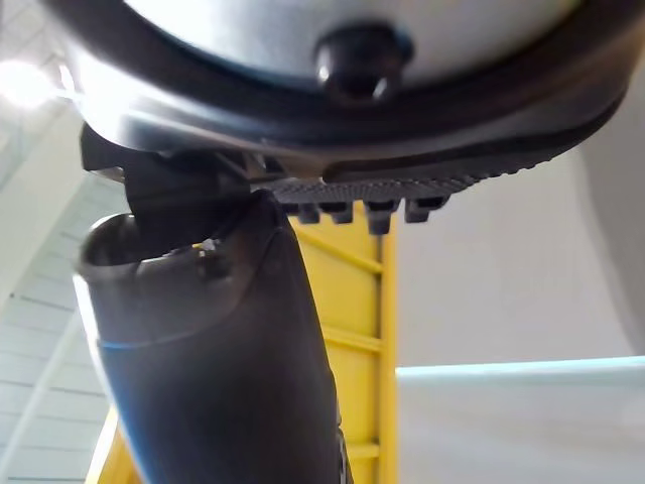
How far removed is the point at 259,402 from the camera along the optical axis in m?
0.073

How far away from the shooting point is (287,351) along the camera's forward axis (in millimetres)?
75

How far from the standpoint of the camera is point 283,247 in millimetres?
76

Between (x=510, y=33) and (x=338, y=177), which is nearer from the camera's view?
(x=510, y=33)

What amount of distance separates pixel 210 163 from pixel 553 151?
7.5cm

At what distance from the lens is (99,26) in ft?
0.153

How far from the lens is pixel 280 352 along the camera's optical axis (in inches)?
2.90

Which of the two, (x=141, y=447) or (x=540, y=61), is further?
(x=141, y=447)

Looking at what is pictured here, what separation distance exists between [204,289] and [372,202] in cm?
5.4

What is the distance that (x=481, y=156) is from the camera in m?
0.065

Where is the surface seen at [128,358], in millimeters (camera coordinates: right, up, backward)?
(-45, -25, -69)

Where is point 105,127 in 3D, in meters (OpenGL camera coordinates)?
(-0.045, 0.024, -0.061)

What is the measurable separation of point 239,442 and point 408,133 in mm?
78

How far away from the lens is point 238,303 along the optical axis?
2.68 inches

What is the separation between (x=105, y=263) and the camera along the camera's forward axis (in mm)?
67

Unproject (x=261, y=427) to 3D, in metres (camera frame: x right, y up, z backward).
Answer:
(-0.016, -0.043, -0.074)

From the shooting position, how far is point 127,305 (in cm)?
6.5

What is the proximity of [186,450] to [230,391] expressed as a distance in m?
0.017

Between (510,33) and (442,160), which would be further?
(442,160)

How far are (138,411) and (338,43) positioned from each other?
0.087 m

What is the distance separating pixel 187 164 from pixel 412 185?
0.185ft
